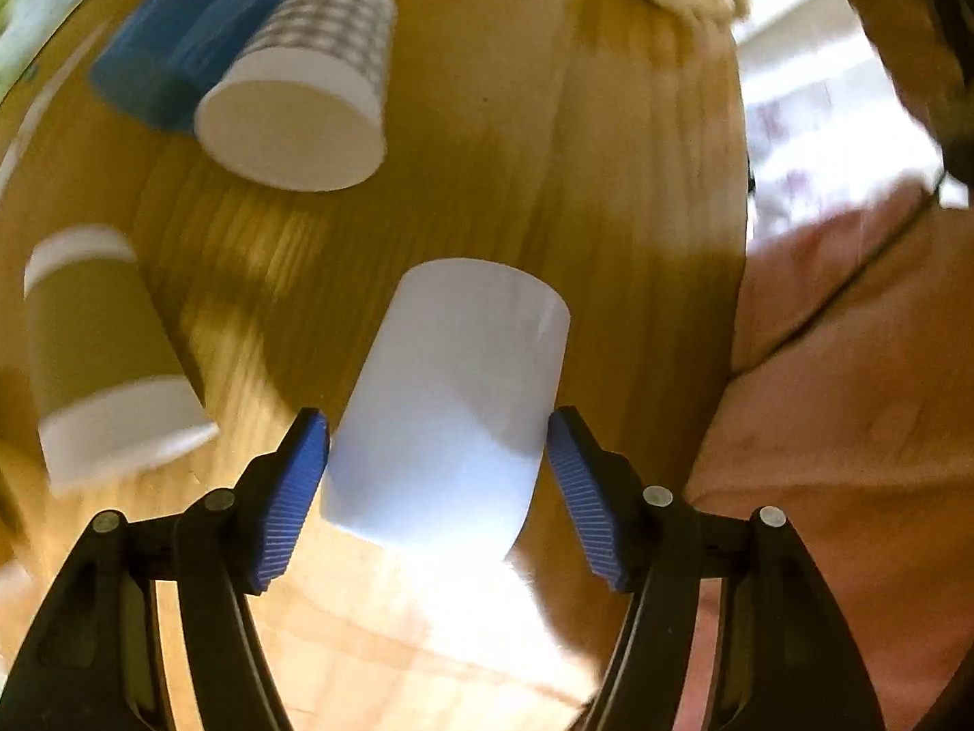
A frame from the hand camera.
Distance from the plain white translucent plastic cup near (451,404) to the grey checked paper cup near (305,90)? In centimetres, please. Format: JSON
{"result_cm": 10.8}

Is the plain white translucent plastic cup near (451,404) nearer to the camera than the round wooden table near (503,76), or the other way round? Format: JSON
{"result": "plain white translucent plastic cup"}

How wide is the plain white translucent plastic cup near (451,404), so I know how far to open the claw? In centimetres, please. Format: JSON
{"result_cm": 5.8}

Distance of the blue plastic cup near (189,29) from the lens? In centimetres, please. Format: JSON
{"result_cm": 11.2}

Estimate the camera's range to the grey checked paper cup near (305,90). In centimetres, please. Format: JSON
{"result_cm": 11.9}

